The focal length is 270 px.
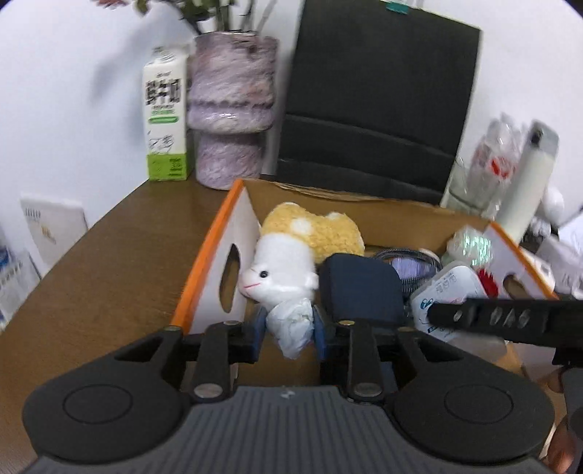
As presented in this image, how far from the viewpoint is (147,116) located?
359 millimetres

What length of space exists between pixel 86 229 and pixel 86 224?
0.057 feet

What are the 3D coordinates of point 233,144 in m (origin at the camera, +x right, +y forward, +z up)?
(-0.081, 0.375, 0.145)

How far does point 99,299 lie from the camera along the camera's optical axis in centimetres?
21.5

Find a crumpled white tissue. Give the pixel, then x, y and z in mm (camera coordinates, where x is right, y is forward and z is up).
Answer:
[292,323], at (1, 125, -37)

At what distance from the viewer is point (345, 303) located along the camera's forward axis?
191 millimetres

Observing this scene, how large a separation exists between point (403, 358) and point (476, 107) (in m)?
0.51

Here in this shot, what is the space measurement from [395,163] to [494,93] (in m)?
0.29

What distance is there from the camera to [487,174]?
393mm

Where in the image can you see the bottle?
[448,295]

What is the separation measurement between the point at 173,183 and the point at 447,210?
1.362ft

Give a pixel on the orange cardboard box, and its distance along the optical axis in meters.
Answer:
(215,252), 0.187 meters

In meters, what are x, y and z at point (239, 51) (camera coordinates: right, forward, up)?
(-0.064, 0.284, 0.249)

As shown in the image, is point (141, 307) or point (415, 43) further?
point (415, 43)

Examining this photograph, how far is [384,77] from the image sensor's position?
0.967ft

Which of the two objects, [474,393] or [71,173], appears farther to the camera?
[71,173]

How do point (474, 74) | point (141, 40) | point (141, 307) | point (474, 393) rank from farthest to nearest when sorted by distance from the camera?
point (141, 40), point (474, 74), point (141, 307), point (474, 393)

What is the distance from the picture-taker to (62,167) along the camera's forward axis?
54.4 cm

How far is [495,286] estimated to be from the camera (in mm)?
242

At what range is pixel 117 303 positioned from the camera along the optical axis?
0.711 ft

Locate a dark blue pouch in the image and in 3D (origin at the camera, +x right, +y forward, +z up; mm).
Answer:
[359,288], at (54, 202, -34)

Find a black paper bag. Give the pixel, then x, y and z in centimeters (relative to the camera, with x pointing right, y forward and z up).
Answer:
[375,91], at (11.5, 30.8, 20.2)

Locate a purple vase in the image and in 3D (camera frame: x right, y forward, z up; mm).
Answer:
(230, 109), at (-80, 332, 182)
